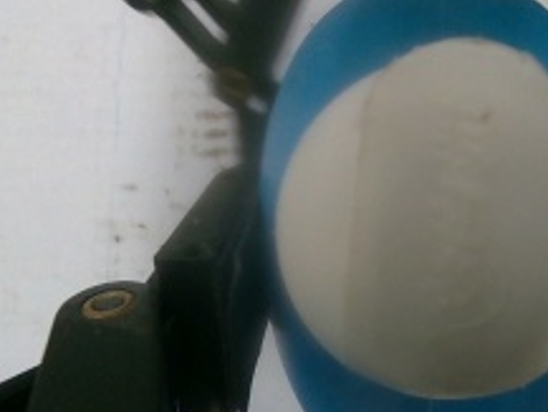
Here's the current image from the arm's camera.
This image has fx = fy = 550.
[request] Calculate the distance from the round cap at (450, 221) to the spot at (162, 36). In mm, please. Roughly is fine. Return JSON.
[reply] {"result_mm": 310}
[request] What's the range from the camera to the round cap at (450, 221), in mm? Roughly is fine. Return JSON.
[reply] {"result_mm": 57}
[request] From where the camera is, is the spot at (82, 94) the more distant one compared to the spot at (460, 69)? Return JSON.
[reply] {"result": true}
